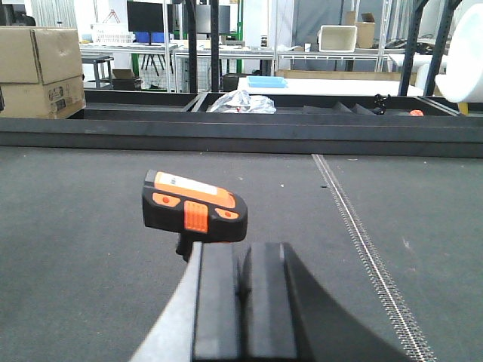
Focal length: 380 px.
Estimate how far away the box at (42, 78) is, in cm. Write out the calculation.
Actual span ≈ 22.4 cm
Endpoints: (42, 28), (42, 117)
Span in the image = 117 - 28 = 89 px
Distance from the camera = focal length * actual span / span in the image = 380 * 22.4 / 89 = 95.6 cm
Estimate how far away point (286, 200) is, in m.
0.724
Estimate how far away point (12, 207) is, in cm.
68.1
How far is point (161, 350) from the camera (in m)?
0.075
